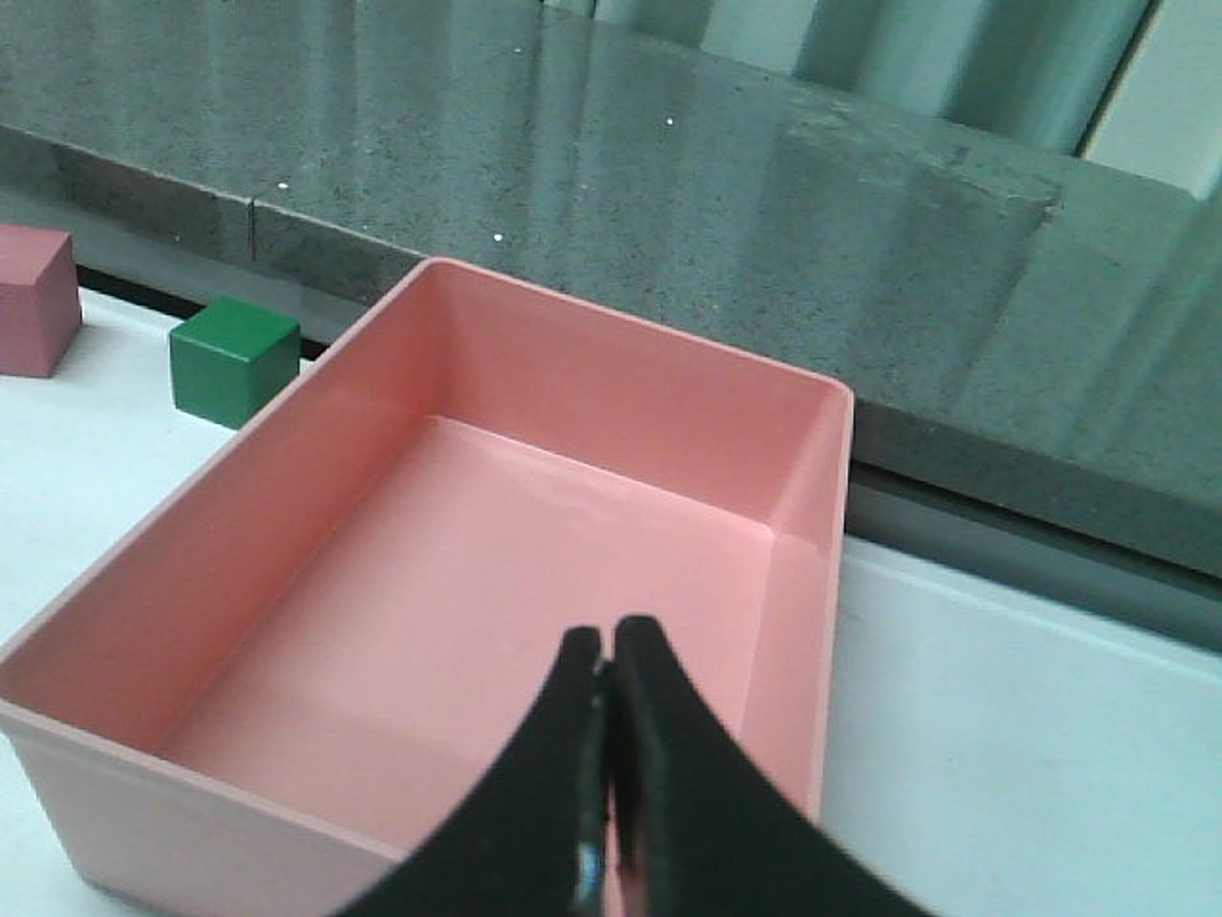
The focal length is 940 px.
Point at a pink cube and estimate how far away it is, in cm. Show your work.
Position in the image: (41, 297)
Edges: (41, 230), (41, 375)
Size in the image = 375 - 230 = 145 px
Physical size ~ 8.0 cm
Distance = focal length * physical size / size in the image = 940 * 8.0 / 145 = 51.9 cm
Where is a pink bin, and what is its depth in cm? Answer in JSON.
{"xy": [249, 711], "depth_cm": 37.8}
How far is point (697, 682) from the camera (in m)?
0.44
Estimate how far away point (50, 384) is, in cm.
51.3
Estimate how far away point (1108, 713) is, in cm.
48.6
